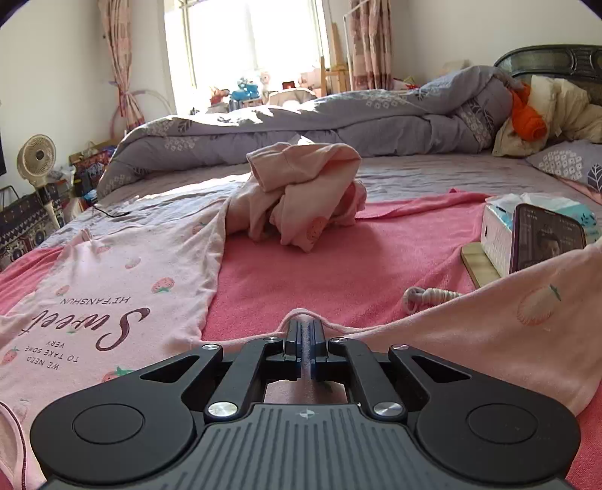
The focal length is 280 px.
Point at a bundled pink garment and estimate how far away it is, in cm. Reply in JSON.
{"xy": [304, 187], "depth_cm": 34.1}
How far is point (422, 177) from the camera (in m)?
0.609
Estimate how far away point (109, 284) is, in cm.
29.8
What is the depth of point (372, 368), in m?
0.075
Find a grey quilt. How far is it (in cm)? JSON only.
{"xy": [458, 113], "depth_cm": 79.6}
